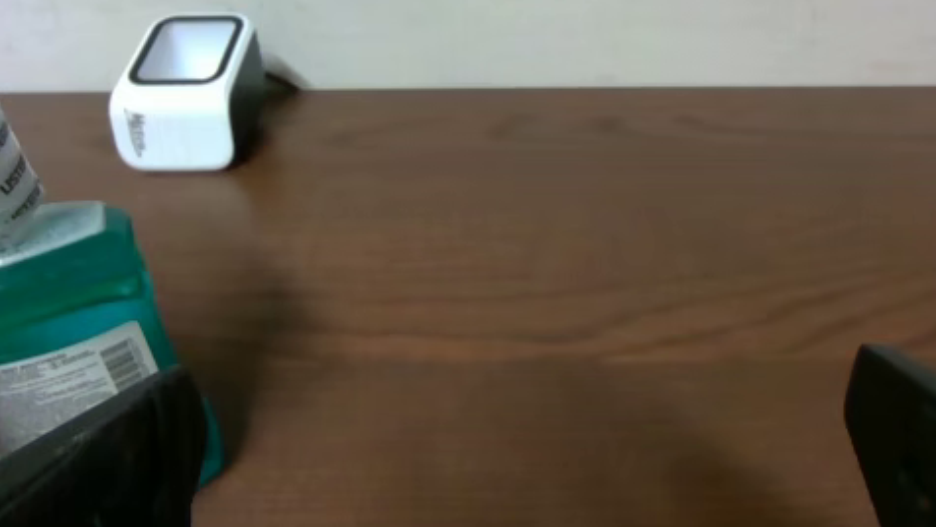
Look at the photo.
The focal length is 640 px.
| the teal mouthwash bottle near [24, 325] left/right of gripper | left |
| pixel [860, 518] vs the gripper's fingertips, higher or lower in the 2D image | lower |
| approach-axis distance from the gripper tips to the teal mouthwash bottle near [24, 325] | 7.9 cm |
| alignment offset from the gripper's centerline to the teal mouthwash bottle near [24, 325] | 14.4 cm to the left and 4.5 cm down |
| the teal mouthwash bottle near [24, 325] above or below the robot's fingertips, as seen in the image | above |
